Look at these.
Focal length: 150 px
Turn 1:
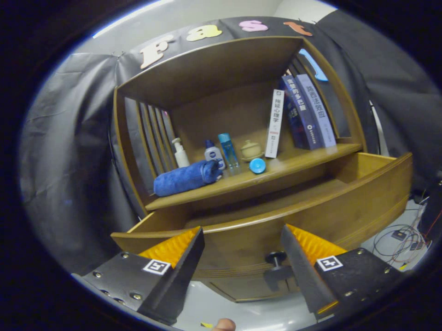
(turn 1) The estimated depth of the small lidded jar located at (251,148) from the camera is 51 centimeters.
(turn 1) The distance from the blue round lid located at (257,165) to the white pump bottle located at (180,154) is 35 centimeters.
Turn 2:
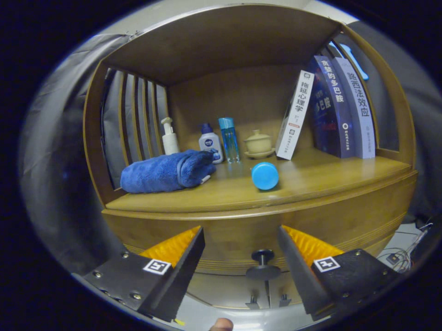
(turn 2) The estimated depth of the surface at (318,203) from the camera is 12 centimeters.
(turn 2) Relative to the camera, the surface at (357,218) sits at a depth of 11 centimeters.
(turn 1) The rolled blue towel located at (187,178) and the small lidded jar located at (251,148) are 26 centimeters apart.
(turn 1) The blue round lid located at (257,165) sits 29 centimeters from the camera.
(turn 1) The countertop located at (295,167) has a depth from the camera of 25 centimeters.
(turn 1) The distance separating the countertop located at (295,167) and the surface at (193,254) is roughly 24 centimeters.
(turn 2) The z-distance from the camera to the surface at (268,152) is 38 centimeters.
